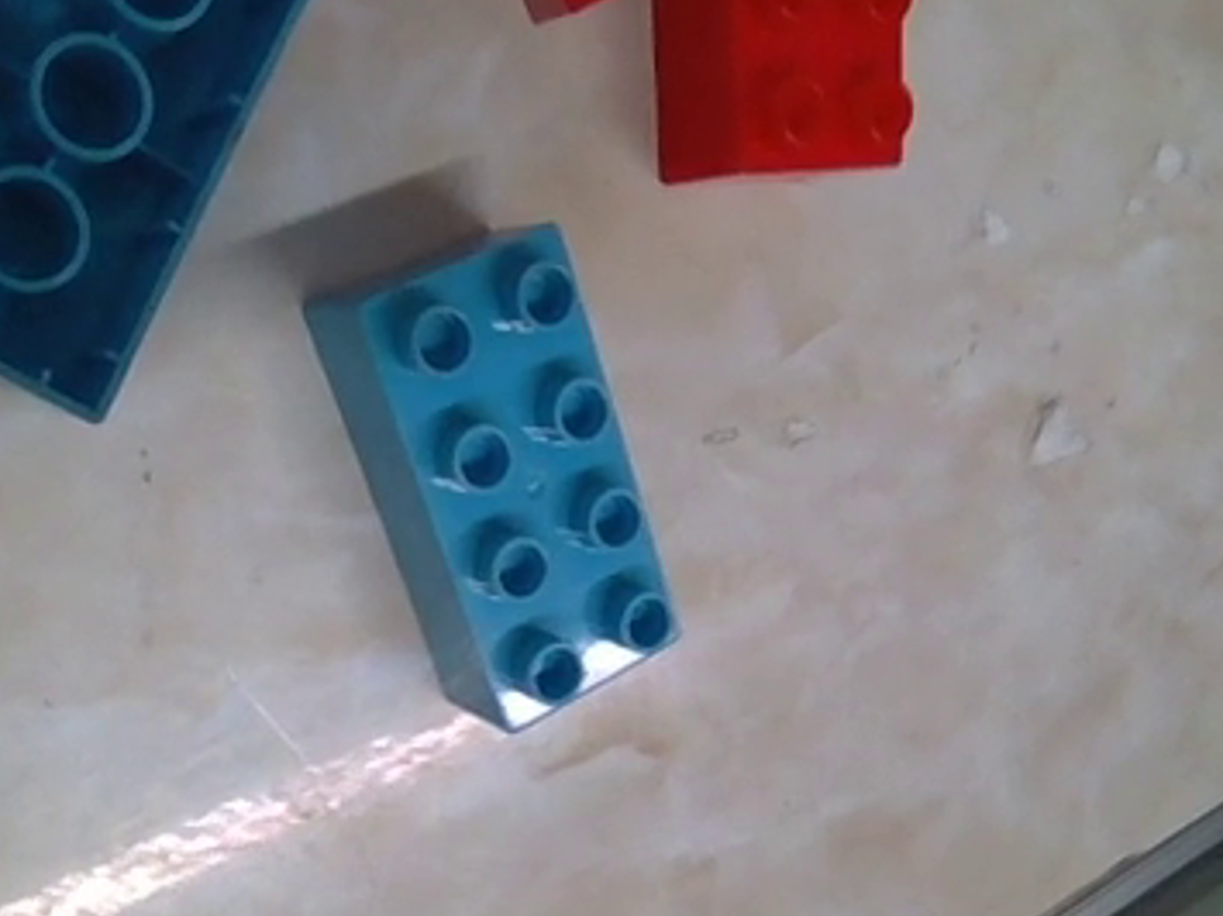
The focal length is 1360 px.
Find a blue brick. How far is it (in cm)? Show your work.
Location: (463, 366)
Opposite edges: (430, 267), (585, 691)
Span in the image = √((585 − 430)² + (691 − 267)²) = 451 px
Actual span ≈ 6.1 cm
Depth = focal length × actual span ÷ span in the image = 1360 × 6.1 ÷ 451 = 18.4 cm
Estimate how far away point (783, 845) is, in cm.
24.7
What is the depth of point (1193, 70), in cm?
25.7
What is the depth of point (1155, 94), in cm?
25.4
